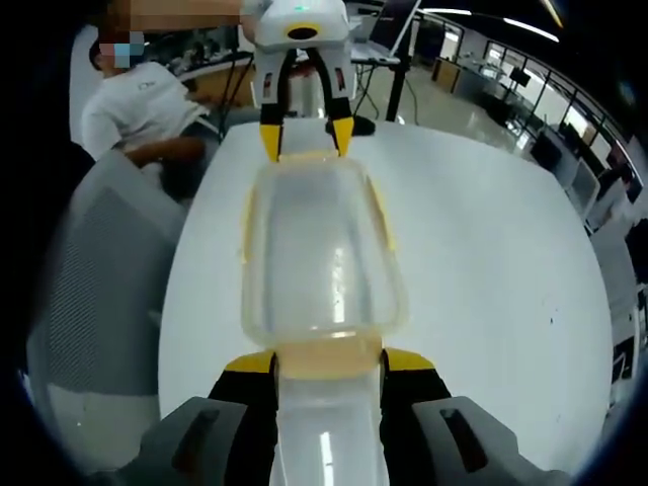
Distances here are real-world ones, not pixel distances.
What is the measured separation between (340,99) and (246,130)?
12.39 inches

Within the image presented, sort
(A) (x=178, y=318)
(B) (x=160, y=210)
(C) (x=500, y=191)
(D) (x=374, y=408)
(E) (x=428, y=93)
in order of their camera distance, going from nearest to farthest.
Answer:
(D) (x=374, y=408), (A) (x=178, y=318), (B) (x=160, y=210), (C) (x=500, y=191), (E) (x=428, y=93)

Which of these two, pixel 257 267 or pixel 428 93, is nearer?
pixel 257 267

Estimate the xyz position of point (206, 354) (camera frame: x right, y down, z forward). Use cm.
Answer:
(-13.2, 11.3, 18.4)

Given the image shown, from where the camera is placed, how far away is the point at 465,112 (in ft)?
8.107

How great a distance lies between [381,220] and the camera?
230mm

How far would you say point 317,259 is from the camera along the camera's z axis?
0.204 metres

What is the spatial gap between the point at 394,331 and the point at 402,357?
0.395ft

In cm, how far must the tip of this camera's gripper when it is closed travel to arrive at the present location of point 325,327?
4.9

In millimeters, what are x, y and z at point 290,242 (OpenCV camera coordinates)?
(-38, -8, 212)

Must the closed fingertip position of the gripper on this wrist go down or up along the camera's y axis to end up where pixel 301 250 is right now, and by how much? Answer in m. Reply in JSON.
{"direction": "up", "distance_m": 0.055}

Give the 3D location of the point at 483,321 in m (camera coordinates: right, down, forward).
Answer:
(0.198, 0.090, 0.209)

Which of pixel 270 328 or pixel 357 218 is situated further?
pixel 357 218

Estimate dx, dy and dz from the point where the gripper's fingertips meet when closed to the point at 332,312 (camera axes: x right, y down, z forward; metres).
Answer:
(-0.007, -0.001, 0.054)

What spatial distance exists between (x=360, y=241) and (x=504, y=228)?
0.964ft

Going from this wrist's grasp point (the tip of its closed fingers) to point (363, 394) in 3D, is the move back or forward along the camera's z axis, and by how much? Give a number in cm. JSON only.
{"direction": "forward", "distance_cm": 4.7}

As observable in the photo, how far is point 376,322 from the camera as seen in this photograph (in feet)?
0.664

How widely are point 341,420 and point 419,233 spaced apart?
0.244 metres

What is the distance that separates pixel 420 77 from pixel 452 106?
1.513 m

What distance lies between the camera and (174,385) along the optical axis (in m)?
0.160

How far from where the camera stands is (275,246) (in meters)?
0.212

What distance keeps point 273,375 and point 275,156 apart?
0.657 ft

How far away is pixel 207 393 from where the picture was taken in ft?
0.534

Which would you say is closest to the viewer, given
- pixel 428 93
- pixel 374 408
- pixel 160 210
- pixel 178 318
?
pixel 374 408

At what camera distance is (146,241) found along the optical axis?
21.0 cm

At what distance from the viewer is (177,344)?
7.28 inches

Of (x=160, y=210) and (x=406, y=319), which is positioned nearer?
(x=406, y=319)
